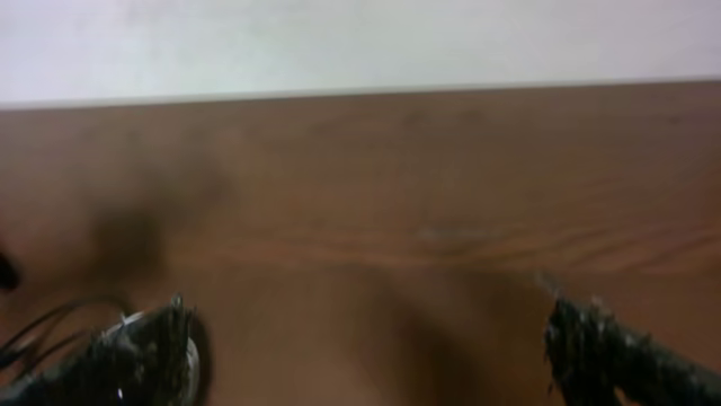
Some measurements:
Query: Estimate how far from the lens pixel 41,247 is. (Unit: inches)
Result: 16.3 inches
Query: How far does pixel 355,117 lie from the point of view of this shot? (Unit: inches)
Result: 21.7 inches
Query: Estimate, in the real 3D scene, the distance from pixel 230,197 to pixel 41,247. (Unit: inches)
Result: 8.6 inches
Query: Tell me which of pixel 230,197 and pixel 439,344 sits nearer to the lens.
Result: pixel 439,344
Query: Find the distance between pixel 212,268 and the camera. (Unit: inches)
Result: 14.7 inches
